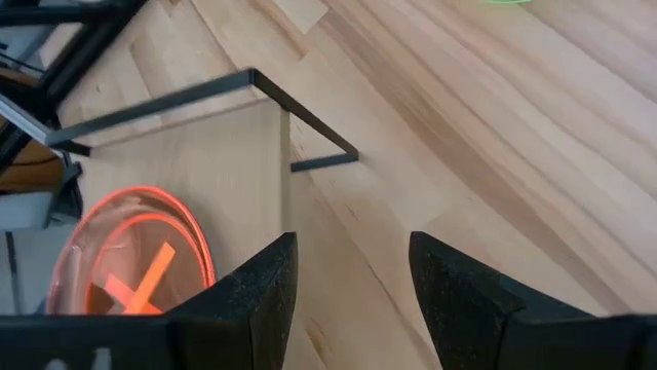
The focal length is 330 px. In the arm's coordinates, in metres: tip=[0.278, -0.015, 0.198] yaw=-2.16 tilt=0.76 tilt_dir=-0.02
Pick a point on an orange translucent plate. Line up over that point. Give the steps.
Orange translucent plate: at (133, 267)
Where the gripper would land: (446, 263)
Error right in the image ≈ -0.189 m
Error up in the image ≈ -0.005 m
Image right, in the arm's axes = (cos(yaw), sin(yaw)) = (cos(-2.16), sin(-2.16)) = (-0.556, -0.831)
Image up, in the arm's axes = (-sin(yaw), cos(yaw)) = (0.831, -0.556)
Move = error right · image right + error up · image up = -0.189 · (-0.556, -0.831) + (-0.005) · (0.831, -0.556) = (0.101, 0.160) m
New position = tip + move = (0.278, -0.015) + (0.101, 0.160) = (0.379, 0.145) m
Distance to move = √(0.101² + 0.160²) = 0.189 m
Lined up to begin with (within 0.02 m)? 0.189 ≥ 0.02, so no
